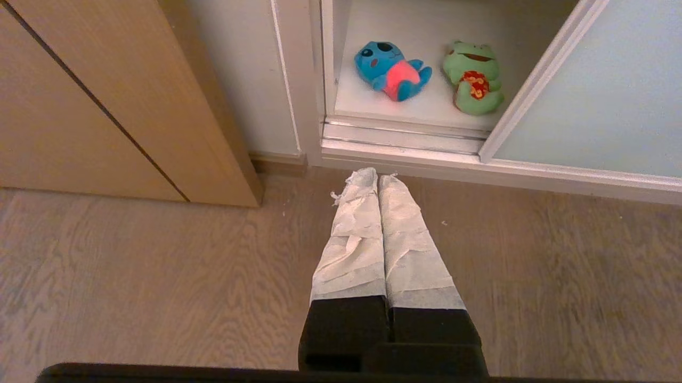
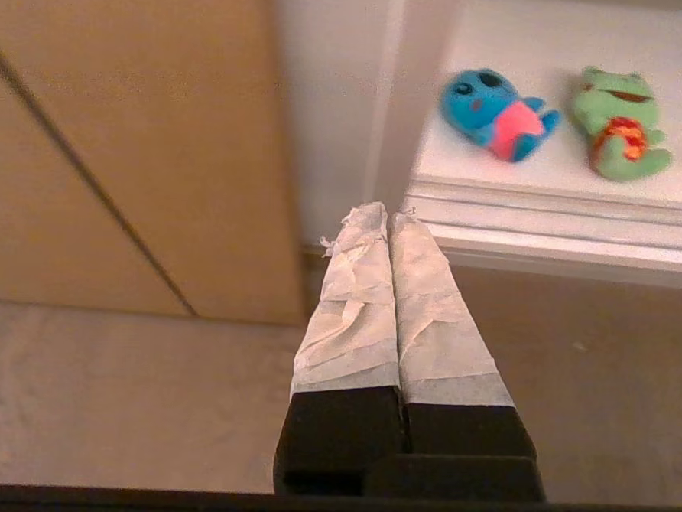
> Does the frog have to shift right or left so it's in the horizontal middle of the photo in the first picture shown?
Left
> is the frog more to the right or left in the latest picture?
Right
